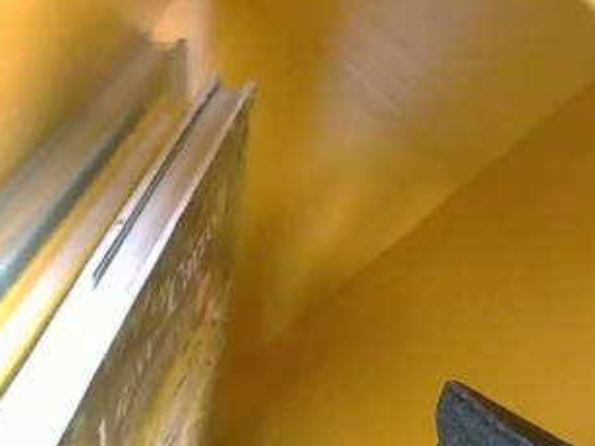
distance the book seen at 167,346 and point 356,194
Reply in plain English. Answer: ~7.9 in
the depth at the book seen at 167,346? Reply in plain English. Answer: 6.6 in, roughly.
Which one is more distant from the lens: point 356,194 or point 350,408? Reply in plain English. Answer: Point 356,194, I'd say.
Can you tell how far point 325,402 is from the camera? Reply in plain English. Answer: I'd estimate 12.3 in.
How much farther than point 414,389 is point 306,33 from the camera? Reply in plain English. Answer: That's about 2.2 in.
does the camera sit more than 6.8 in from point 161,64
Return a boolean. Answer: True
